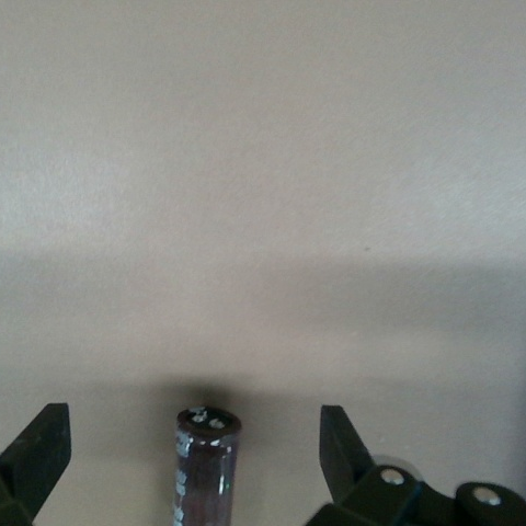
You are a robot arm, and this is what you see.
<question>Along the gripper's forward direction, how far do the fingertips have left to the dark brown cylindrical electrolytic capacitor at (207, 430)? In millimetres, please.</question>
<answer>16 mm</answer>
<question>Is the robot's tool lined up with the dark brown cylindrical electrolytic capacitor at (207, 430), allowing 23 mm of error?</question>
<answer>Yes</answer>
